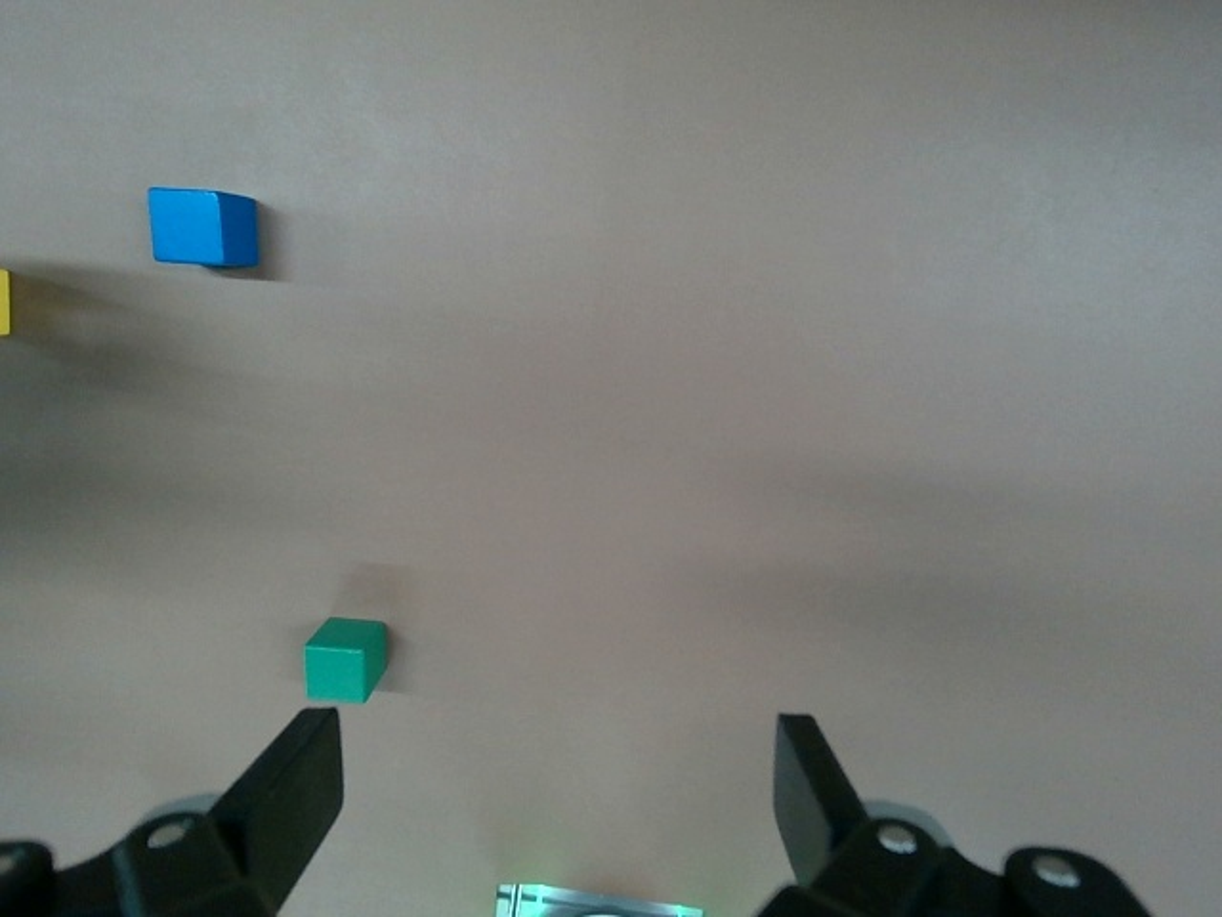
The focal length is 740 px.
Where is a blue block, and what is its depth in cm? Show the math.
Pixel: (201, 228)
Endpoints: (203, 190), (203, 264)
Size in pixels = 264 - 190 = 74 px
True size ~ 4.9 cm
Depth = focal length * true size / size in pixels = 740 * 4.9 / 74 = 49.0 cm
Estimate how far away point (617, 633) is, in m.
0.63
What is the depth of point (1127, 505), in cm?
58.8
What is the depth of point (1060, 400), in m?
0.57
